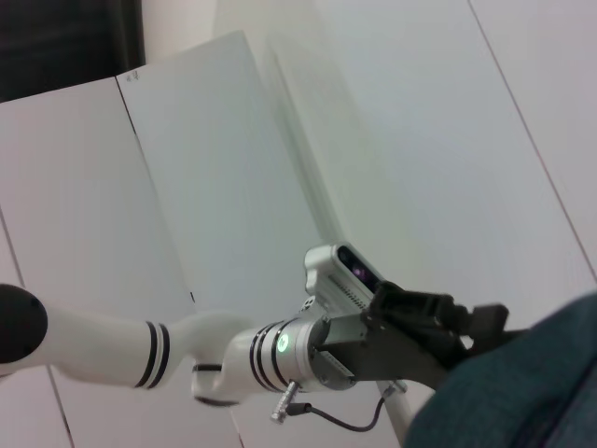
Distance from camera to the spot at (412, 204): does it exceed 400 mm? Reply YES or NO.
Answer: YES
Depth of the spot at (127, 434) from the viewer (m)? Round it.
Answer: That's 1.26 m.
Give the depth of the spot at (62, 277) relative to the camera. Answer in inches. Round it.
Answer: About 53 in from the camera.
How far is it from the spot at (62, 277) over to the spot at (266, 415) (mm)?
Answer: It comes to 581 mm.
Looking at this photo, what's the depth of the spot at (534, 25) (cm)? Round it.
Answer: 61 cm, roughly.
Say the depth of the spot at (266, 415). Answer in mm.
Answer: Around 1263 mm.
